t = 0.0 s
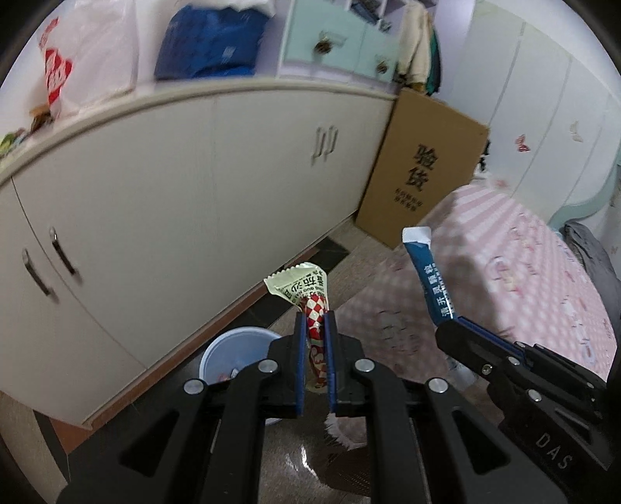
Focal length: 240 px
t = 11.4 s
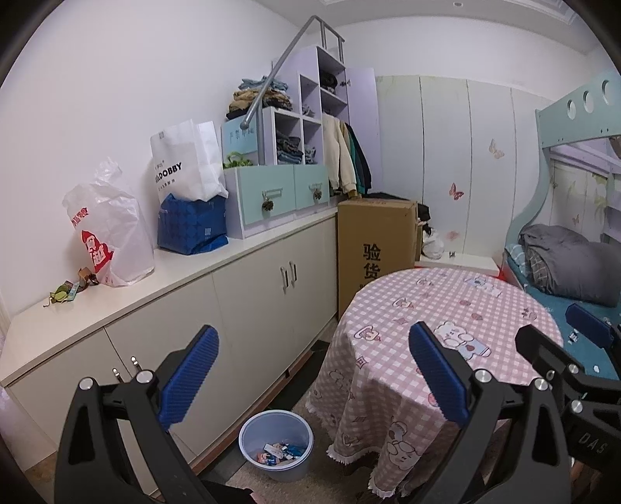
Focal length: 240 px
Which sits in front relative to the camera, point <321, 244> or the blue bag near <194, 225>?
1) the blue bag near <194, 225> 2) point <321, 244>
1)
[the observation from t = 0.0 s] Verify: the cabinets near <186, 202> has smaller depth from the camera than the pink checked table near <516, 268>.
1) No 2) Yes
1)
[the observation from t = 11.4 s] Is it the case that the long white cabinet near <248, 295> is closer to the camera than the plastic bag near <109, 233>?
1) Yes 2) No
2)
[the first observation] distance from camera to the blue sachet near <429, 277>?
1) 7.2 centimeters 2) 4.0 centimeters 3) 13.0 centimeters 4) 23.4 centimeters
3)
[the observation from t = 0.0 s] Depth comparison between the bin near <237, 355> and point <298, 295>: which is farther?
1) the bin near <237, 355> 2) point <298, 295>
1)
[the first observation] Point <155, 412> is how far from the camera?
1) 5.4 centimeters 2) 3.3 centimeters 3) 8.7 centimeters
1)
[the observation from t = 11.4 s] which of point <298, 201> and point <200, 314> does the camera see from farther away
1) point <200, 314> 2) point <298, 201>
2)
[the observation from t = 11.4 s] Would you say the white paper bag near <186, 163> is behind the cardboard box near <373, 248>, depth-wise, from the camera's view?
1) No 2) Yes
1)
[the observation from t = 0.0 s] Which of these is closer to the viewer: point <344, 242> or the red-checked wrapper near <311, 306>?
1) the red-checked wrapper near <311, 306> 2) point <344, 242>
1)
